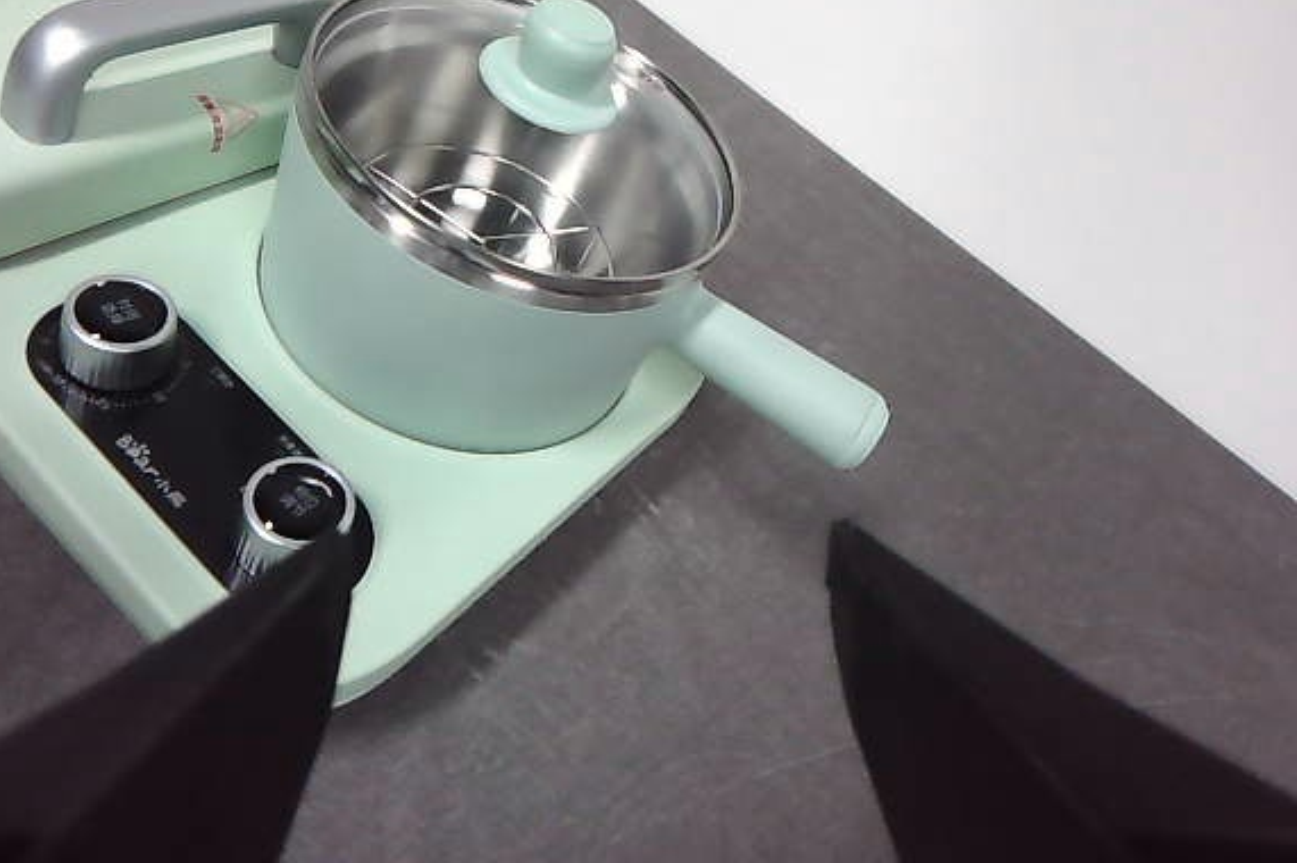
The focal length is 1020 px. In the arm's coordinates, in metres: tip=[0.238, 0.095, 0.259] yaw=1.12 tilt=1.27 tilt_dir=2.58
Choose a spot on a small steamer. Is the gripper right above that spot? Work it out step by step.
Small steamer: pixel (444, 307)
Going straight down, the gripper lands: below the picture
Error right in the picture ≈ -0.009 m
Error up in the picture ≈ 0.166 m
Picture right, in the arm's axes = (cos(yaw), sin(yaw)) = (cos(1.12), sin(1.12)) = (0.436, 0.900)
Picture up, in the arm's axes = (-sin(yaw), cos(yaw)) = (-0.900, 0.436)
Move = error right × picture right + error up × picture up = -0.009 × (0.436, 0.900) + 0.166 × (-0.900, 0.436) = (-0.153, 0.064) m
New position = tip + move = (0.238, 0.095) + (-0.153, 0.064) = (0.085, 0.159) m
Length of the move = √((-0.153)² + 0.064²) = 0.166 m
Lined up (within 0.02 m)? 0.166 ≥ 0.02, so no
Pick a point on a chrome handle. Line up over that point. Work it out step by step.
Chrome handle: pixel (139, 37)
Going straight down, the gripper lands: below the picture
Error right in the picture ≈ -0.124 m
Error up in the picture ≈ 0.240 m
Picture right, in the arm's axes = (cos(yaw), sin(yaw)) = (cos(1.12), sin(1.12)) = (0.436, 0.900)
Picture up, in the arm's axes = (-sin(yaw), cos(yaw)) = (-0.900, 0.436)
Move = error right × picture right + error up × picture up = -0.124 × (0.436, 0.900) + 0.240 × (-0.900, 0.436) = (-0.270, -0.007) m
New position = tip + move = (0.238, 0.095) + (-0.270, -0.007) = (-0.032, 0.088) m
Length of the move = √((-0.270)² + (-0.007)²) = 0.270 m
Lined up to begin with (within 0.02 m)? 0.270 ≥ 0.02, so no
